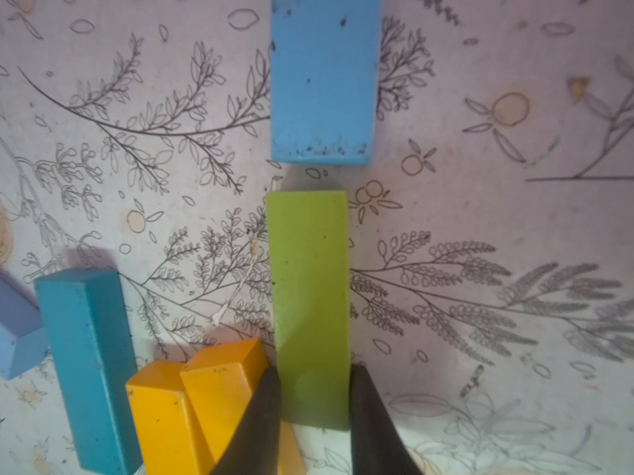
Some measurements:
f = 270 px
Prompt: From this vantage point, how far off is the green block located at 309,287? No need to be exact.
Response: Roughly 3 inches.

Prompt: Looking at this photo, what's the depth of the blue block located at 323,82? No need to be exact.
Response: Roughly 3 inches.

Prompt: Taking 2.1 inches as the threshold, is the spot at pixel 127,278 beyond it from the camera?
Response: Yes.

Prompt: Guess how far the spot at pixel 168,95 is from the lens. No need to be exact.
Response: Roughly 4 inches.

Prompt: Measured from the camera, is the spot at pixel 161,253 farther than the spot at pixel 247,42?
Response: Yes.

